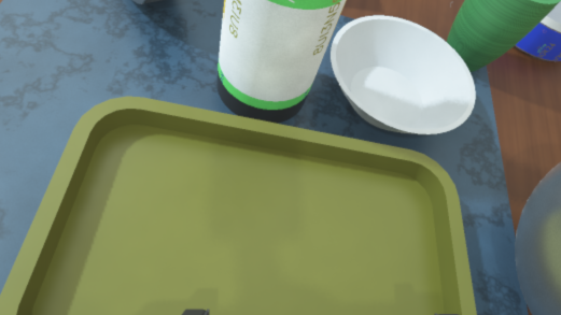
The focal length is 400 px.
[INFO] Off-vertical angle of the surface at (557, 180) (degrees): 2 degrees
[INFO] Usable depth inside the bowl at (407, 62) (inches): 1.0 in
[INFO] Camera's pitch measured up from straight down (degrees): 32 degrees
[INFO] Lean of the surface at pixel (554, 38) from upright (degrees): 0 degrees
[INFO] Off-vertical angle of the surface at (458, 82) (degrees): 34 degrees
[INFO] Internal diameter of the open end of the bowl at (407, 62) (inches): 3.6 in
